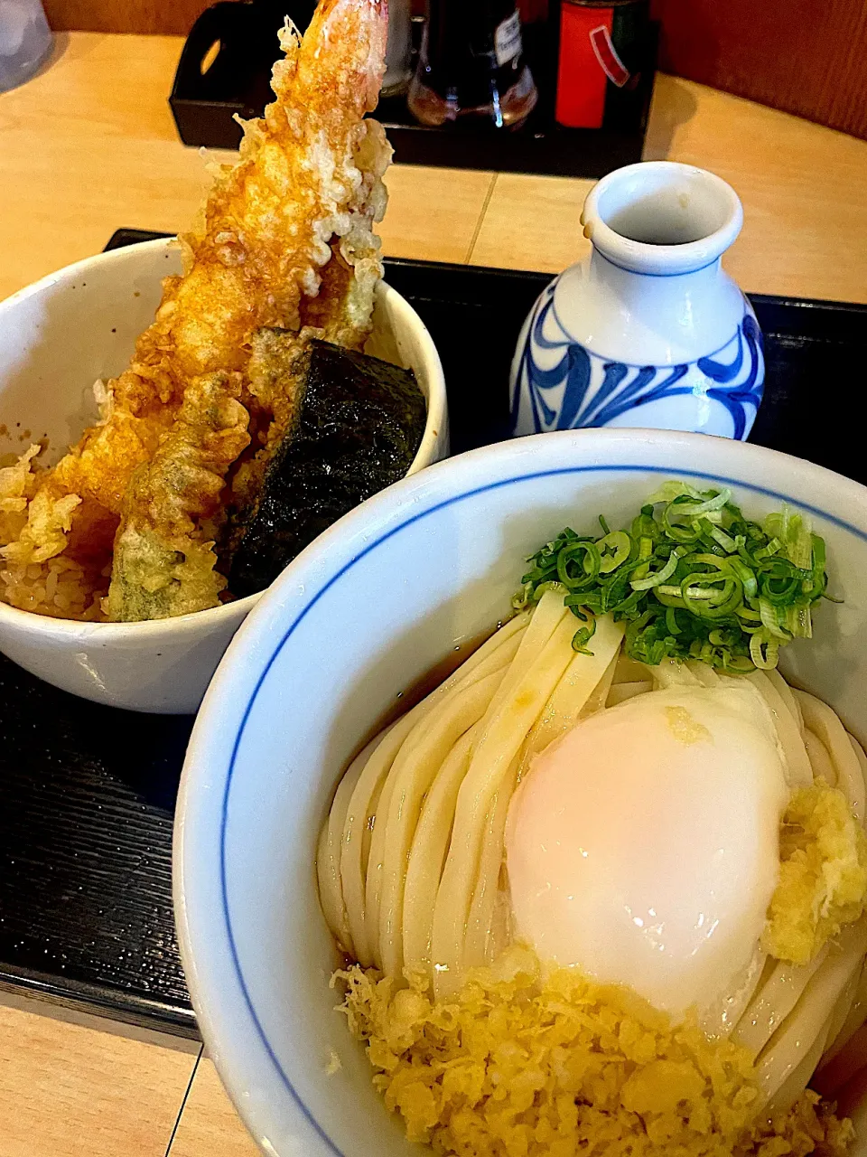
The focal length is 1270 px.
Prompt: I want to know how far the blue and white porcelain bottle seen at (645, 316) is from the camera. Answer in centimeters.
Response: ~29.9 cm

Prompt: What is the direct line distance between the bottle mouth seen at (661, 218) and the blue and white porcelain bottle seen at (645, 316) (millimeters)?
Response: ~25 mm

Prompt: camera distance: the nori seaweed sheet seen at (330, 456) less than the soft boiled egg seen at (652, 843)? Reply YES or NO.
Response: NO

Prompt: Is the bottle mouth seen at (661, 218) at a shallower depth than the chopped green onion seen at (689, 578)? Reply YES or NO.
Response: NO

